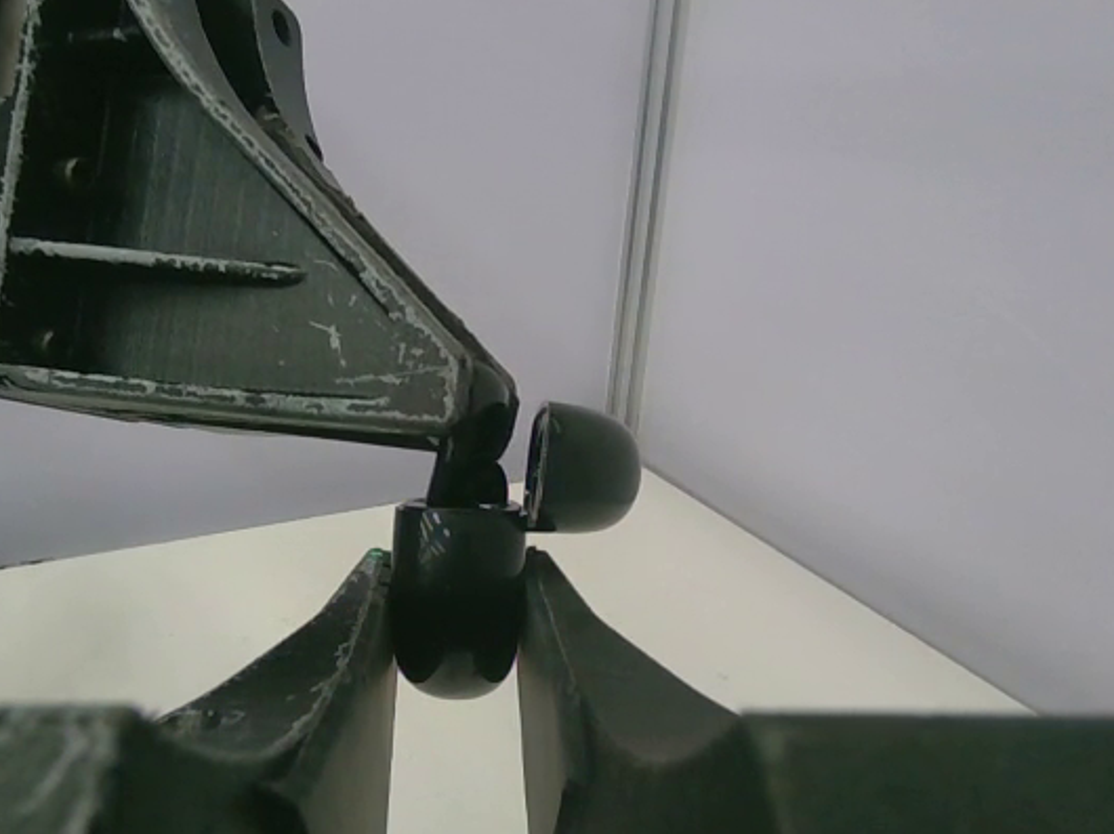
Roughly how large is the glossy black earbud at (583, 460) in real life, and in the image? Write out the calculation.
Real span ≈ 1.8 cm
Endpoints: (583, 408), (583, 530)
Span in the image = 530 − 408 = 122 px
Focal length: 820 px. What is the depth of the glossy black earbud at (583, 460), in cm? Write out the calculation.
Distance = focal length × real span ÷ span in the image = 820 × 1.8 ÷ 122 = 12.1 cm
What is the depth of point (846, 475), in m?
0.707
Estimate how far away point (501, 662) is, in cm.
12.6
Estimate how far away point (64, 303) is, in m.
0.141
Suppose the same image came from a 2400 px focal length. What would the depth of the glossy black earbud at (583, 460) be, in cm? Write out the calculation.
Distance = focal length × real span ÷ span in the image = 2400 × 1.8 ÷ 122 = 35.4 cm
